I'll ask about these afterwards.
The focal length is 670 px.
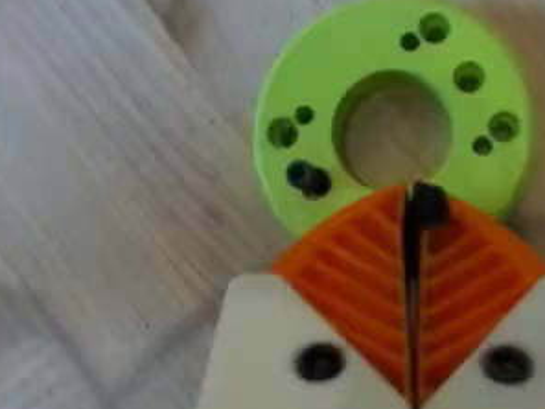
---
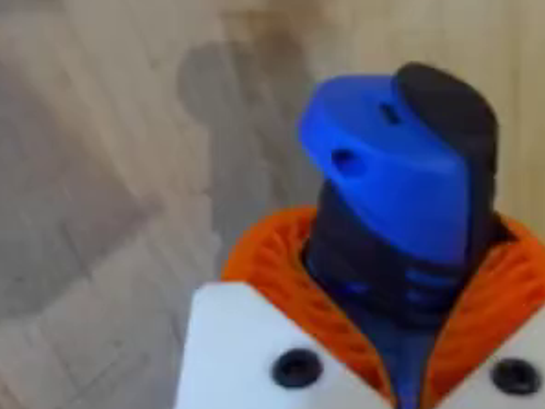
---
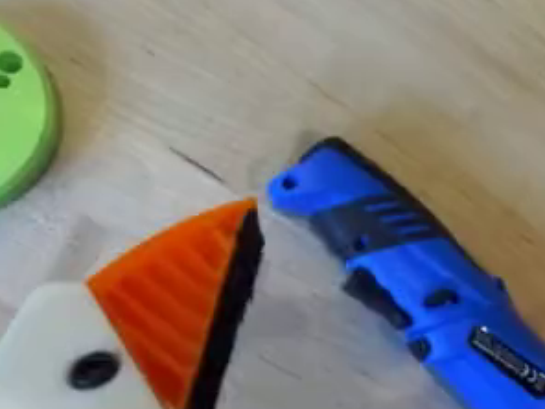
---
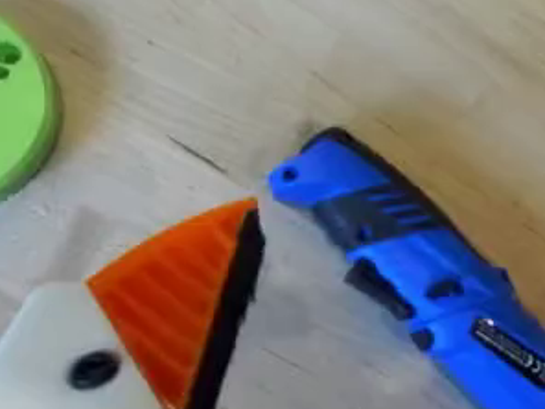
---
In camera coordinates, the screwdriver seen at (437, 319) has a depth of 29.2cm.
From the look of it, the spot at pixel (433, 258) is 29.5cm from the camera.
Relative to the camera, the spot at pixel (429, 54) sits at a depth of 36.1cm.
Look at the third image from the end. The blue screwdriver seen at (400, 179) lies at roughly 14.4cm from the camera.
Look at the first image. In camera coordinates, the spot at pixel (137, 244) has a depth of 25.2cm.
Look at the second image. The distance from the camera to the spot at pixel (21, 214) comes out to 18.7cm.
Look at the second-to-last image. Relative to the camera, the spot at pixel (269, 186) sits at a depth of 31.4cm.
